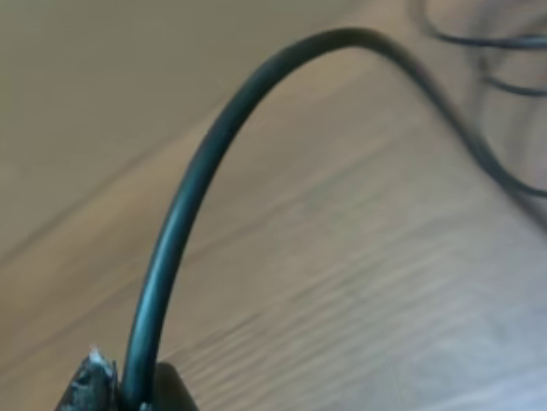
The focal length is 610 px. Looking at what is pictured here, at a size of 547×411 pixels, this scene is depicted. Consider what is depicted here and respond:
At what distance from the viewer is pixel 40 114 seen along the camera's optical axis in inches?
25.42

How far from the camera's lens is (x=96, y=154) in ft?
2.35

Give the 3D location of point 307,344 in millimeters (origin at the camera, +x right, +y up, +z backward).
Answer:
(24, -112, -515)

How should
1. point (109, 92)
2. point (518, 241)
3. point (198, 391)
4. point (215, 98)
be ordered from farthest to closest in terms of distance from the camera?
1. point (215, 98)
2. point (109, 92)
3. point (198, 391)
4. point (518, 241)

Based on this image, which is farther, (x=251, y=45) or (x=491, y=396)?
(x=251, y=45)

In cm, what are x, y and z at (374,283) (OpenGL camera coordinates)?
(7.6, -6.1, -51.0)

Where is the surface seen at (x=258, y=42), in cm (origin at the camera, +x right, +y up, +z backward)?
(-1.7, 17.5, -65.3)

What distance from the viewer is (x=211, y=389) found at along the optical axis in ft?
1.78

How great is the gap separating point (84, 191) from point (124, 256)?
0.451 feet

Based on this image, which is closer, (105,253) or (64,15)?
(64,15)

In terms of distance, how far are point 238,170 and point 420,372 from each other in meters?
0.27

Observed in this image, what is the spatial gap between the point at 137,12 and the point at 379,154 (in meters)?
0.27

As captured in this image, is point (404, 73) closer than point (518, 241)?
No

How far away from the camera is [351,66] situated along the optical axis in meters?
0.62

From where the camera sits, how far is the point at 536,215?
0.47 m

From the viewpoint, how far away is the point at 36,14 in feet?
1.80

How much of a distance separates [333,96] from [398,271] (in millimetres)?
196

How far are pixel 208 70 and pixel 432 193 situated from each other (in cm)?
27.9

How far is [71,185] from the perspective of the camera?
745mm

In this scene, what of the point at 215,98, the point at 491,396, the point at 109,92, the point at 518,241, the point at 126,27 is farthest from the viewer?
the point at 215,98

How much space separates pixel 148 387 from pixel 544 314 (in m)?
0.41

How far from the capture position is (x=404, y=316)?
0.49m

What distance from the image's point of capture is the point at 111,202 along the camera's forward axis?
726mm
